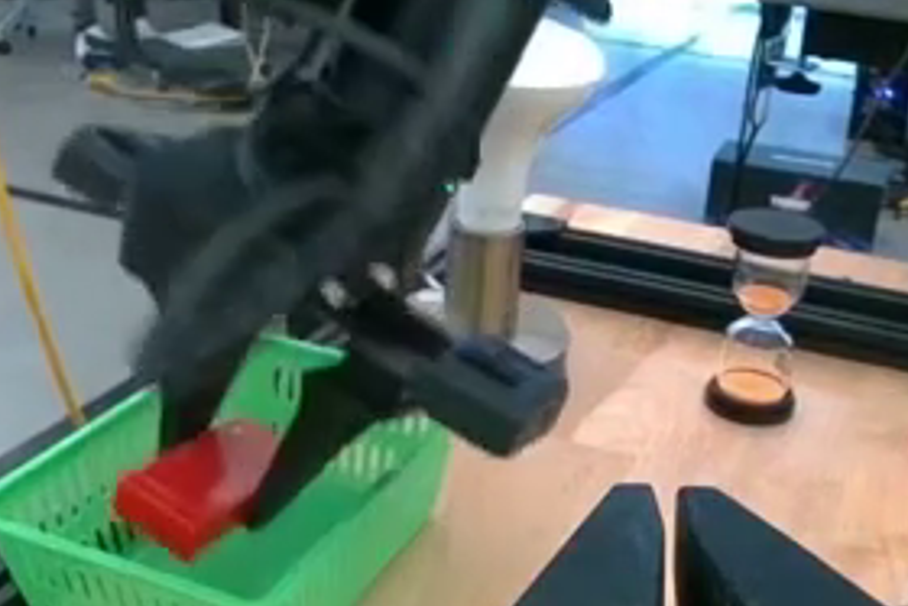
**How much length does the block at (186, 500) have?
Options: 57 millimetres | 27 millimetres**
57 millimetres

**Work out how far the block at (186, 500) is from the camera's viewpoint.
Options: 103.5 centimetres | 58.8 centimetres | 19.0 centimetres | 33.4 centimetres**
33.4 centimetres

